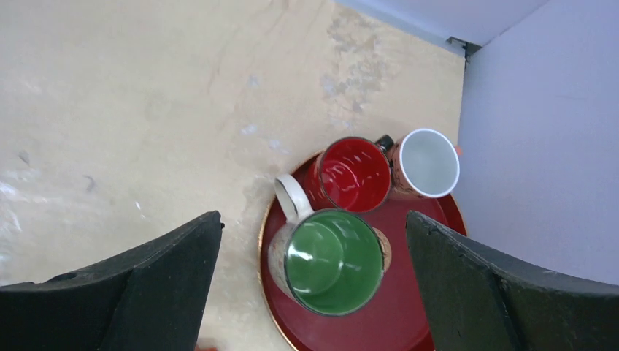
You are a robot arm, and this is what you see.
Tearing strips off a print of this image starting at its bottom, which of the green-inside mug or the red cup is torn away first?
The green-inside mug.
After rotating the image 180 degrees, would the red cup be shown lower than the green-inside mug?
Yes.
